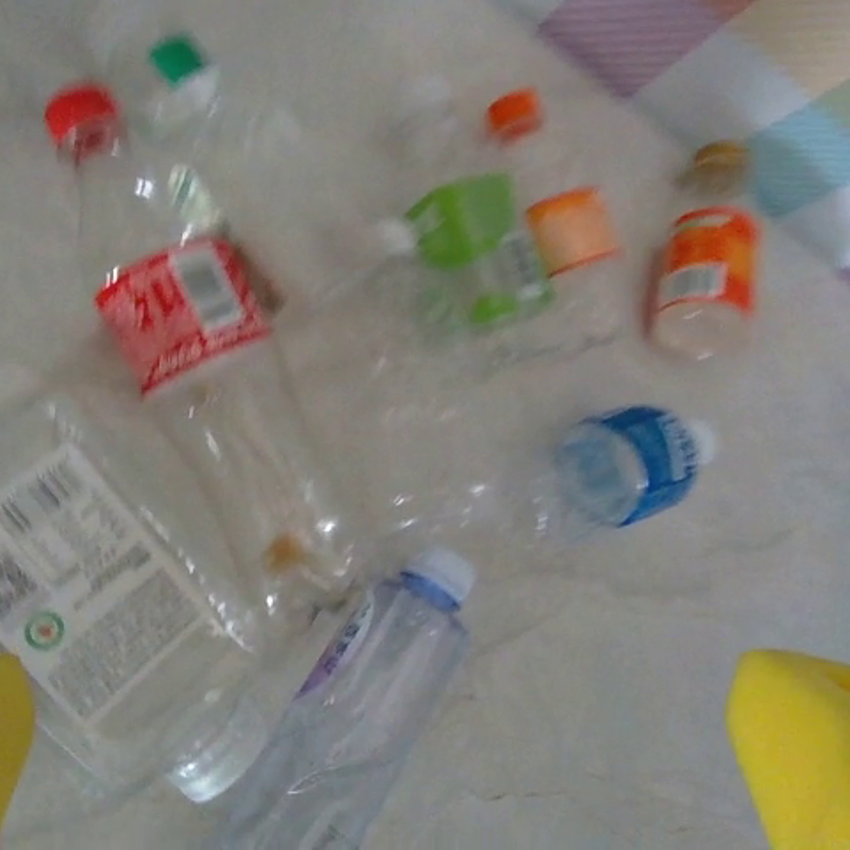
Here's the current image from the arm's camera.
If pixel rows were numbered from the bottom of the photo upward, which of the green-label bottle seen at 471,248 or the blue-label bottle seen at 622,464 would sit on a higher-numbered row?
Answer:
The green-label bottle
Suppose the orange bottle seen at 702,275 and the orange-label bottle seen at 569,231 trade spots. Would the orange bottle seen at 702,275 then be the one farther left in the image?
Answer:
Yes
To carry the orange-label bottle seen at 569,231 over to the red-label bottle seen at 179,319, should the arm head toward the left side of the frame?
Answer:
Yes
If the camera photo were rotated 180 degrees, which side of the blue-label bottle seen at 622,464 would the green-label bottle seen at 471,248 appear on: left or right?
Answer:
Right
If you read the image row by row starting at the top edge, which of the pale-capped bottle seen at 374,682 or the orange-label bottle seen at 569,231 comes up first?
Answer:
The orange-label bottle
Suppose the image is rotated so its right edge becomes the top edge. Would the green-label bottle seen at 471,248 be below or above the red-label bottle seen at 179,319?
Answer:
Above
